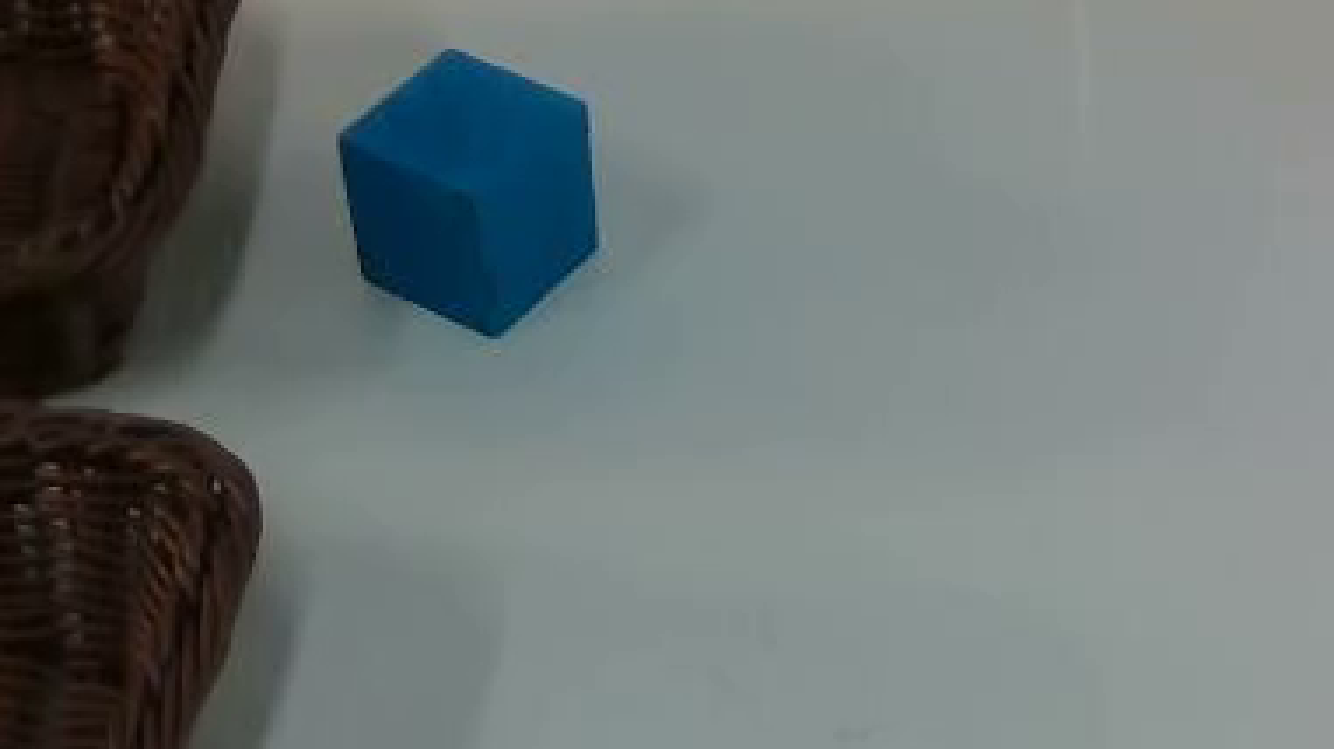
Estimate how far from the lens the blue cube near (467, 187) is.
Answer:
55.2 cm
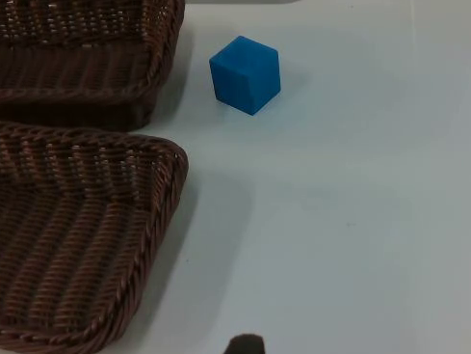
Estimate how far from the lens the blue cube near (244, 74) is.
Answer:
55.3 cm
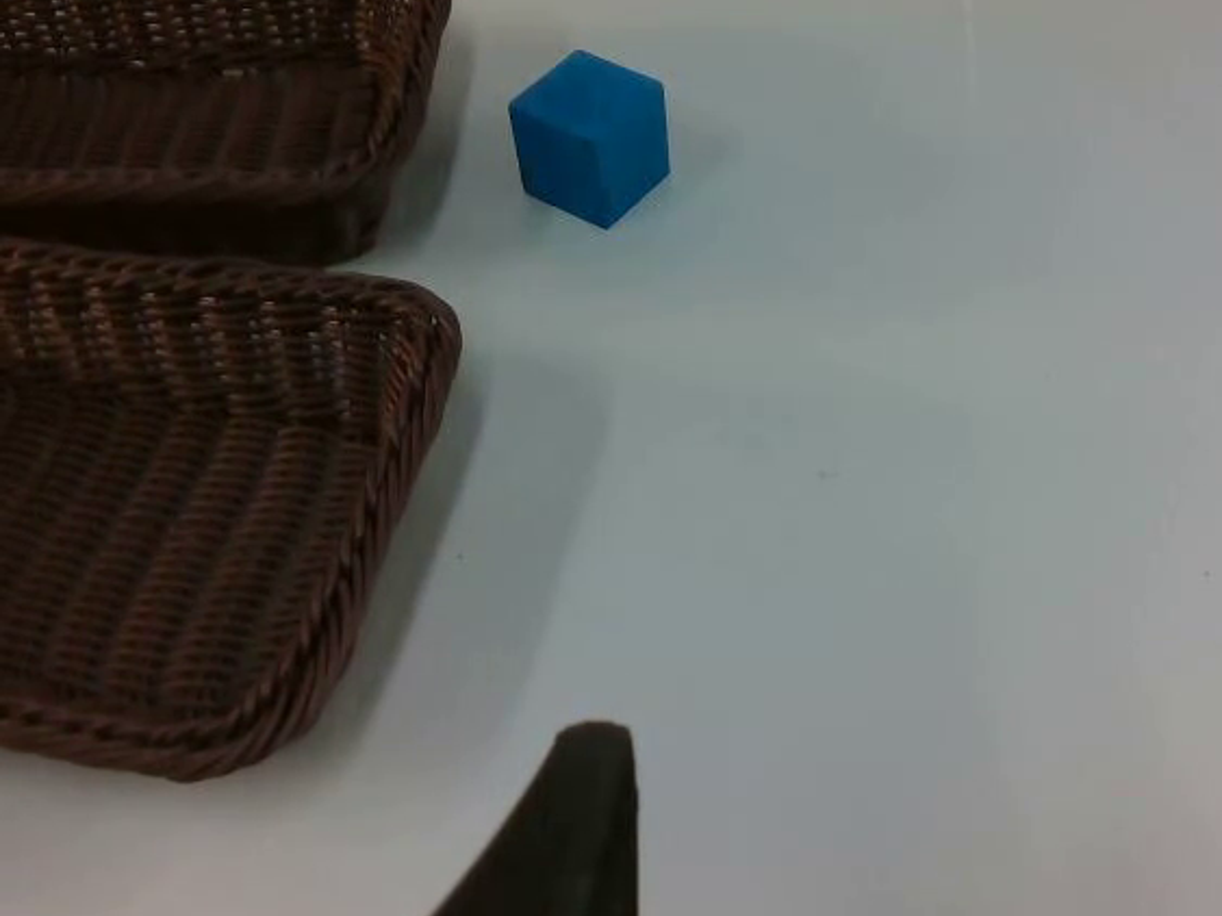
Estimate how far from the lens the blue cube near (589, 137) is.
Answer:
55.2 cm
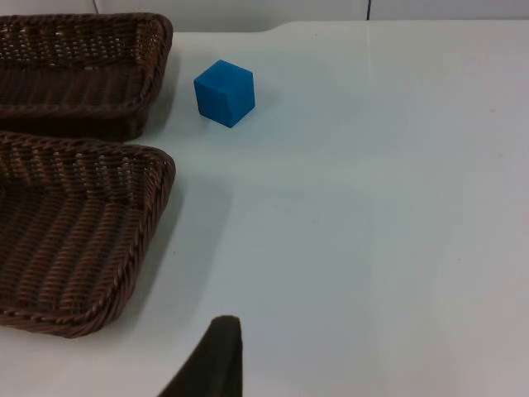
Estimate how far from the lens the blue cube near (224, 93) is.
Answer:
55.2 cm
